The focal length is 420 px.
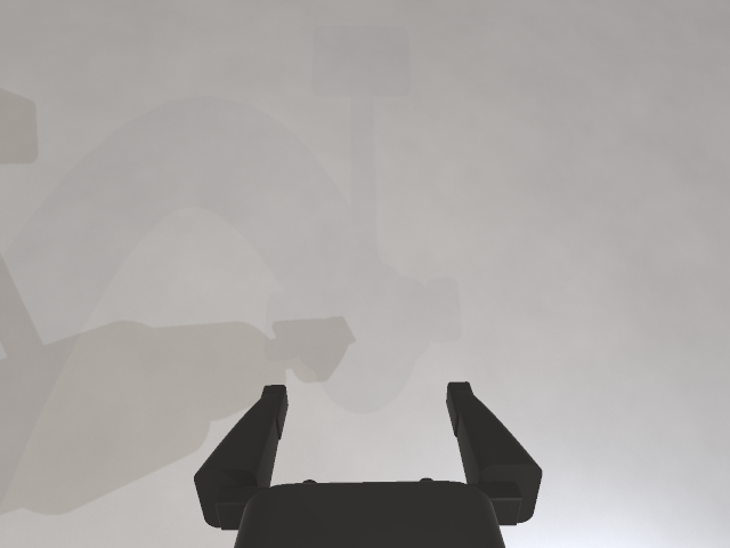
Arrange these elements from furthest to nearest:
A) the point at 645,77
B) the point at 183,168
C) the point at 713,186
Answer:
the point at 645,77 → the point at 713,186 → the point at 183,168

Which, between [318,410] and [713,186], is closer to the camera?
[318,410]

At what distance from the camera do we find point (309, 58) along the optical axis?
317 millimetres

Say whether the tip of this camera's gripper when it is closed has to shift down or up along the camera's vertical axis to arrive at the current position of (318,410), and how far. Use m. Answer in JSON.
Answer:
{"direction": "down", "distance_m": 0.022}

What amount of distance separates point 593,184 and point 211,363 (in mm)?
279

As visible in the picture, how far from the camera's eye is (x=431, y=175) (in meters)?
0.289

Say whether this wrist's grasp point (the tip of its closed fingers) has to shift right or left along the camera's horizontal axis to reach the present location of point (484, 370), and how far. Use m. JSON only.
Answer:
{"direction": "right", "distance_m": 0.067}

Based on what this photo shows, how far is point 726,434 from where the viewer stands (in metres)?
0.243

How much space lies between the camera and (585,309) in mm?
263

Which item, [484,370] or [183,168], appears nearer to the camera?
[484,370]

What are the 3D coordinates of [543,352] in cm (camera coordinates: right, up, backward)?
(10.5, -4.6, -25.0)

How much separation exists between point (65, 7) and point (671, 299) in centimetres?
46.8

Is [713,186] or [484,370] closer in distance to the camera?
[484,370]

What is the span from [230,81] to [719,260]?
36.0 cm

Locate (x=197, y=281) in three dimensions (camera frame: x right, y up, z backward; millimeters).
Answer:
(-96, -4, -243)

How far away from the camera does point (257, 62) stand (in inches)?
12.23

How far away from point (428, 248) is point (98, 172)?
210 millimetres

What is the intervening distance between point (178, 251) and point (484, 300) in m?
0.185

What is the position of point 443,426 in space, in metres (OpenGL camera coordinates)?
(0.042, -0.082, -0.228)

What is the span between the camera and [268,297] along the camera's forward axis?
244 mm

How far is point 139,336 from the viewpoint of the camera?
0.748ft

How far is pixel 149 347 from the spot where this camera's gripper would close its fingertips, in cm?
12.6

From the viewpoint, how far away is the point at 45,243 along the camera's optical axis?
9.51 inches

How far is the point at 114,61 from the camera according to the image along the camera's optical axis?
297 mm

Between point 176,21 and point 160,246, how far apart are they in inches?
7.36

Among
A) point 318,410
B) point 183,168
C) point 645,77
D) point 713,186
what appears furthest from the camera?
point 645,77

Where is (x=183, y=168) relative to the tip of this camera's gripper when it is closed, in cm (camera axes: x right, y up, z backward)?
(-11.7, 11.7, -9.4)
